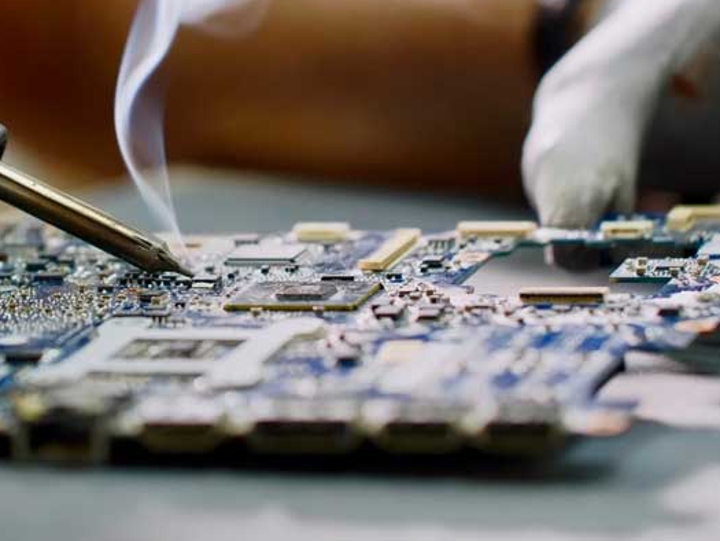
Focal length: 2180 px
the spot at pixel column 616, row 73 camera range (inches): 23.2
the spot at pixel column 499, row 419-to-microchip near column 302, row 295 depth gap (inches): 3.4
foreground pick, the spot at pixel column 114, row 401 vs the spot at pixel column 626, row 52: spot at pixel column 114, row 401
